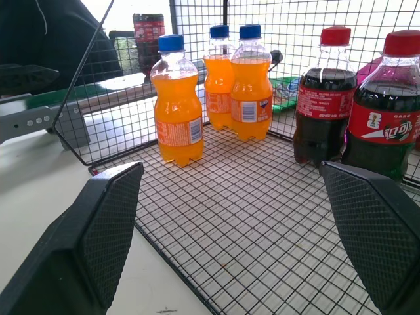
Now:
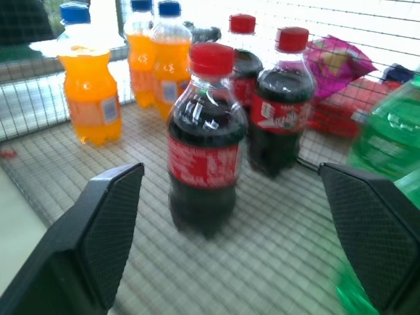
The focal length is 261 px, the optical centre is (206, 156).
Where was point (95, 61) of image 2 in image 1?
[184, 84]
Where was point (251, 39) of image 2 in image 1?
[344, 50]
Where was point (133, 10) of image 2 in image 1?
[211, 38]
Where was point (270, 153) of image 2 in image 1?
[374, 168]
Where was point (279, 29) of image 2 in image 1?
[384, 35]
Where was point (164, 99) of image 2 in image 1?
[243, 119]
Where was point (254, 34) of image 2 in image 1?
[347, 45]
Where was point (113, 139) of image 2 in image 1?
[195, 159]
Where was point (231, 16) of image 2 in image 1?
[322, 29]
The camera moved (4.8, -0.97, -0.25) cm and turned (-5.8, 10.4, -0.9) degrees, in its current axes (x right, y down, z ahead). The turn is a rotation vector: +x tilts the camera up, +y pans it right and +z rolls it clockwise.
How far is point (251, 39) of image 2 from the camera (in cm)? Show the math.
Same point in image 1: (344, 50)
Lens distortion: small
Corrected for the turn = (344, 50) rotated by (5.8, -10.4, 0.9) degrees = (295, 29)
Disparity in x = 295 - 251 = 44 px
Pixels from centre = 295 - 206 = 89 px
Depth = (focal length · move right - pixels from centre · move ahead) / disparity = (261 · 4.8 - 89 · (-0.25)) / 44 = (1252.8 - (-22.25)) / 44 = 1275.05 / 44 = 29.0 cm
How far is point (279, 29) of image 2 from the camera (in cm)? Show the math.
Same point in image 1: (384, 35)
Lens distortion: small
Corrected for the turn = (384, 35) rotated by (5.8, -10.4, 0.9) degrees = (330, 18)
Disparity in x = 330 - 279 = 51 px
Pixels from centre = 330 - 206 = 124 px
Depth = (focal length · move right - pixels from centre · move ahead) / disparity = (261 · 4.8 - 124 · (-0.25)) / 51 = (1252.8 - (-31)) / 51 = 1283.8 / 51 = 25.2 cm
